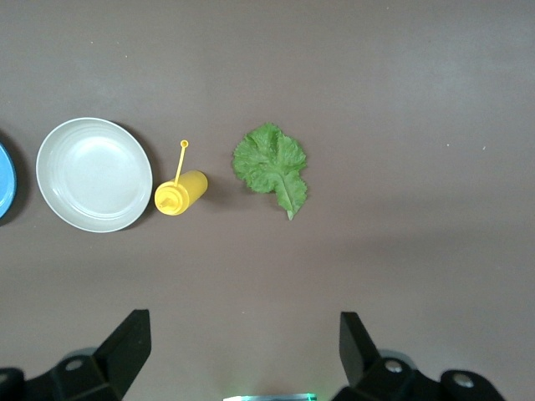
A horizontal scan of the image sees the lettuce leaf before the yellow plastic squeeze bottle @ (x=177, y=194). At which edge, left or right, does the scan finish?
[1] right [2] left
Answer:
[2]
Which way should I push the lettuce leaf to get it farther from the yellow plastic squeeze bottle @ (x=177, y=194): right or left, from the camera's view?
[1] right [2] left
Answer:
[1]
